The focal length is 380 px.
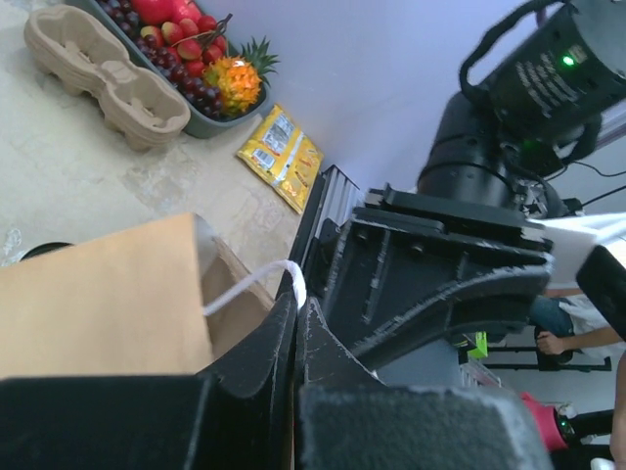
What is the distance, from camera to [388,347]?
19.8 centimetres

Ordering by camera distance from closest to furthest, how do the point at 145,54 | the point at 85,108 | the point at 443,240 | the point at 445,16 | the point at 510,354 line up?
the point at 443,240, the point at 85,108, the point at 145,54, the point at 445,16, the point at 510,354

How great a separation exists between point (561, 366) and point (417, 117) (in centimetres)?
178.8

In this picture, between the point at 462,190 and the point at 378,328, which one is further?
the point at 462,190

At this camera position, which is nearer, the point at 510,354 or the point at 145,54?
the point at 145,54

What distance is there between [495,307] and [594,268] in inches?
2.10

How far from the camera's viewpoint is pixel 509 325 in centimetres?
21.9

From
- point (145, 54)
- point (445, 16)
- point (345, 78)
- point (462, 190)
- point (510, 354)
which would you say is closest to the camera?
point (462, 190)

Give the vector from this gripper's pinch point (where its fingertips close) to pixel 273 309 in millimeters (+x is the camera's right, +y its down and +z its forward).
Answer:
(-6, -2, -27)

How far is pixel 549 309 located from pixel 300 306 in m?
2.170

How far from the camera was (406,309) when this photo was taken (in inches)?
7.29

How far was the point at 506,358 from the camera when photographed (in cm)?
219.3

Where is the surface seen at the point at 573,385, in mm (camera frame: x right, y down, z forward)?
(1314, 759, 1946)

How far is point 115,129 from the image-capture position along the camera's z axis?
1.827ft

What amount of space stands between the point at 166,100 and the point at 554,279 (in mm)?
566

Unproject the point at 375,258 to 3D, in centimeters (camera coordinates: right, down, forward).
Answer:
(3.0, 1.1, 20.4)

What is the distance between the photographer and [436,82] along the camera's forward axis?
79.2 cm

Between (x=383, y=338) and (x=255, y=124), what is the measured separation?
2.360 feet

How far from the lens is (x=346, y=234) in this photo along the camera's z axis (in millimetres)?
209

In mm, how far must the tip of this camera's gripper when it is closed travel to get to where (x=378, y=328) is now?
58

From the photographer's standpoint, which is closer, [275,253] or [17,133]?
[17,133]

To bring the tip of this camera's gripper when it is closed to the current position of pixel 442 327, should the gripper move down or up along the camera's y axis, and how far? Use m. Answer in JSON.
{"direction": "down", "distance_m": 0.027}

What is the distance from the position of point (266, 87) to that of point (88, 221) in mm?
464

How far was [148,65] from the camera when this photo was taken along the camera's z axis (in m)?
0.584

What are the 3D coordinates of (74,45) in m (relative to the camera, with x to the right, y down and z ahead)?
(-0.351, -0.276, 0.541)

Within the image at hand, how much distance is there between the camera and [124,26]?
0.597 m

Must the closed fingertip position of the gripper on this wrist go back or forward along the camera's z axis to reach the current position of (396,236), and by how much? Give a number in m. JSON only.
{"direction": "forward", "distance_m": 0.051}
